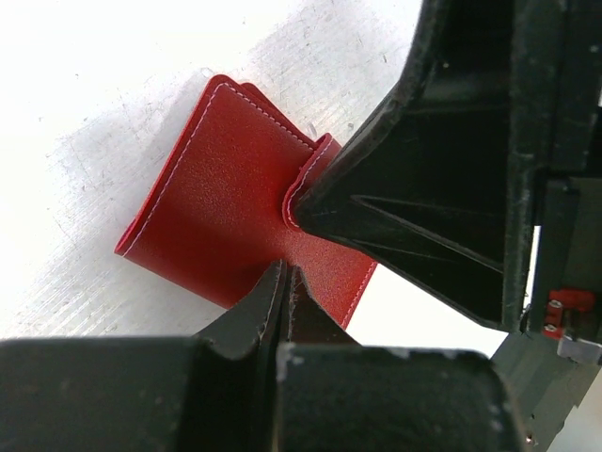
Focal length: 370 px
**What distance is the surface at column 270, row 437 from the camera at?**
7.7 cm

**What distance is the surface at column 222, row 268 from the camera at?**
13.9 cm

**What distance is the surface at column 148, row 106 from the camera at?**
13.0 cm

